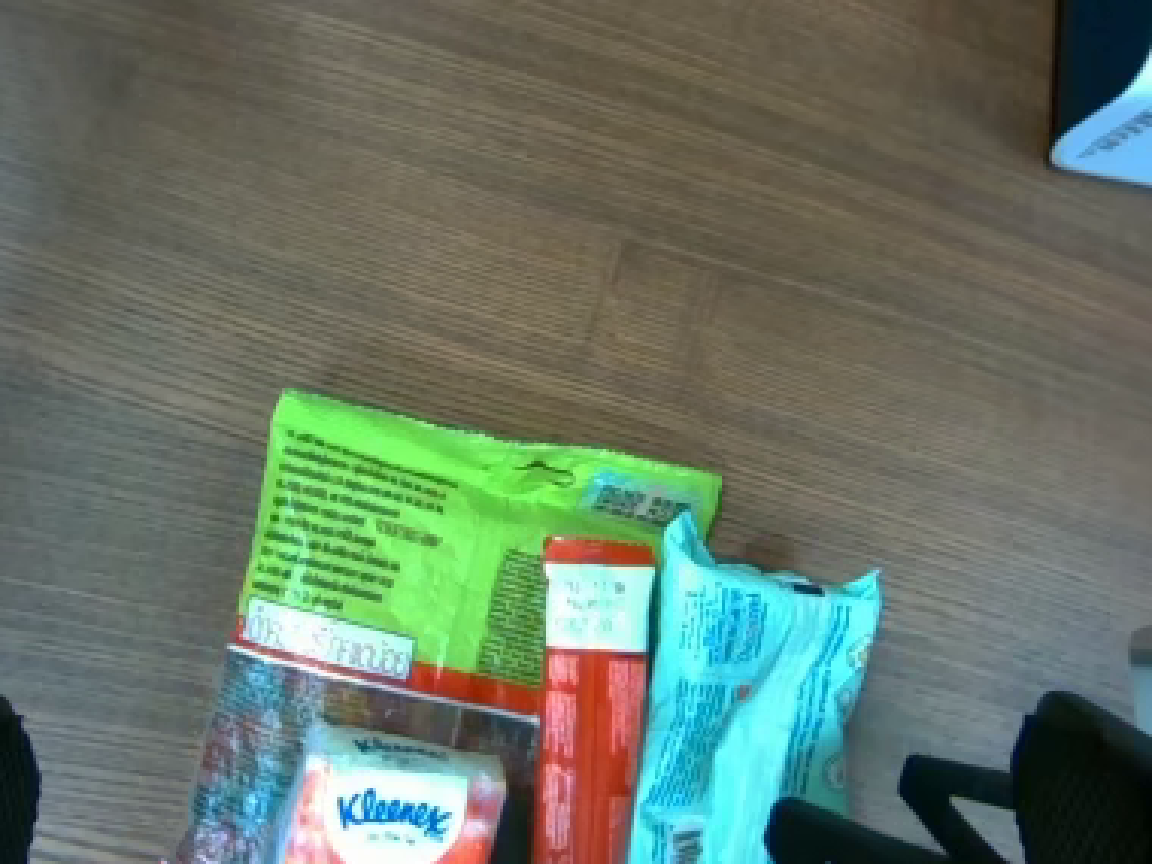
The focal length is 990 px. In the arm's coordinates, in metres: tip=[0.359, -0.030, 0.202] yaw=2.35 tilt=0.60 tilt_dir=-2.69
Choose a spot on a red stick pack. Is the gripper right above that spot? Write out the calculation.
Red stick pack: at (592, 674)
Where the gripper would land: (382, 590)
Offset right in the image ≈ 0.060 m
Offset up in the image ≈ -0.024 m
Image right, in the arm's axes = (cos(yaw), sin(yaw)) = (cos(2.35), sin(2.35)) = (-0.703, 0.711)
Image up, in the arm's axes = (-sin(yaw), cos(yaw)) = (-0.711, -0.703)
Move = offset right × image right + offset up × image up = 0.060 × (-0.703, 0.711) + (-0.024) × (-0.711, -0.703) = (-0.025, 0.060) m
Goal = tip + move = (0.359, -0.030) + (-0.025, 0.060) = (0.334, 0.030) m
Distance to move = √((-0.025)² + 0.060²) = 0.065 m
Lined up (within 0.02 m)? 0.065 ≥ 0.02, so no
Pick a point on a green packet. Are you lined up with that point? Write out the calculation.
Green packet: at (410, 507)
Where the gripper would land: (382, 590)
Offset right in the image ≈ 0.008 m
Offset up in the image ≈ 0.023 m
Image right, in the arm's axes = (cos(yaw), sin(yaw)) = (cos(2.35), sin(2.35)) = (-0.703, 0.711)
Image up, in the arm's axes = (-sin(yaw), cos(yaw)) = (-0.711, -0.703)
Move = offset right × image right + offset up × image up = 0.008 × (-0.703, 0.711) + 0.023 × (-0.711, -0.703) = (-0.022, -0.010) m
Goal = tip + move = (0.359, -0.030) + (-0.022, -0.010) = (0.337, -0.040) m
Distance to move = √((-0.022)² + (-0.010)²) = 0.024 m
Lined up (within 0.02 m)? 0.024 ≥ 0.02, so no
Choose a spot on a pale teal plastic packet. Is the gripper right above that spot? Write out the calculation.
Pale teal plastic packet: at (765, 638)
Where the gripper would land: (382, 590)
Offset right in the image ≈ 0.111 m
Offset up in the image ≈ -0.014 m
Image right, in the arm's axes = (cos(yaw), sin(yaw)) = (cos(2.35), sin(2.35)) = (-0.703, 0.711)
Image up, in the arm's axes = (-sin(yaw), cos(yaw)) = (-0.711, -0.703)
Move = offset right × image right + offset up × image up = 0.111 × (-0.703, 0.711) + (-0.014) × (-0.711, -0.703) = (-0.068, 0.089) m
Goal = tip + move = (0.359, -0.030) + (-0.068, 0.089) = (0.291, 0.059) m
Distance to move = √((-0.068)² + 0.089²) = 0.112 m
Lined up (within 0.02 m)? 0.112 ≥ 0.02, so no
